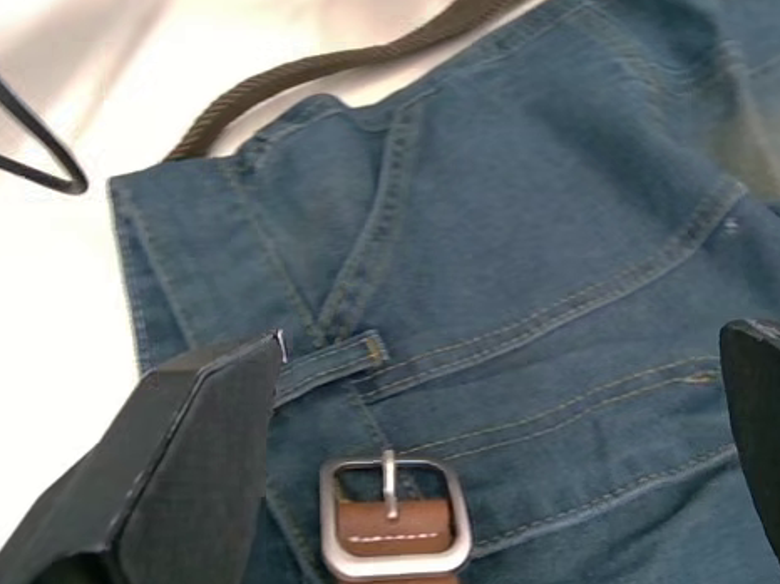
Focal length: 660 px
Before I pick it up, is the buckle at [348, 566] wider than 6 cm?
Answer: No
